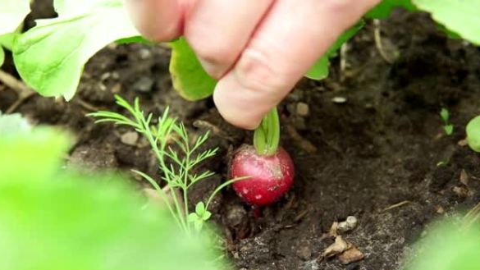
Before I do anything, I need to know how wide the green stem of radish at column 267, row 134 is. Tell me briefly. The green stem of radish at column 267, row 134: about 10mm.
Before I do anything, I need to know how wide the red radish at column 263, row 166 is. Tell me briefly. The red radish at column 263, row 166: about 26mm.
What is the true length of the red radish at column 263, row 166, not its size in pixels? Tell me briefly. It's 40mm long.
